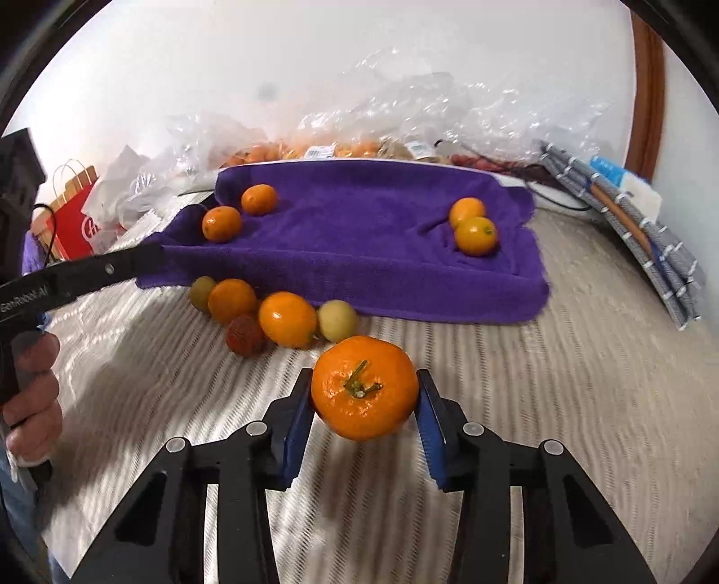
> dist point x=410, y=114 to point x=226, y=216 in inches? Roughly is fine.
About 13 in.
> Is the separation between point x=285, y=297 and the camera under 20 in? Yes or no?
Yes.
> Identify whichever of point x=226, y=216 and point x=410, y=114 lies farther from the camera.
Point x=410, y=114.
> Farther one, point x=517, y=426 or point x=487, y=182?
Point x=487, y=182.
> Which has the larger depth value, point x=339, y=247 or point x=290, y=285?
Point x=339, y=247.
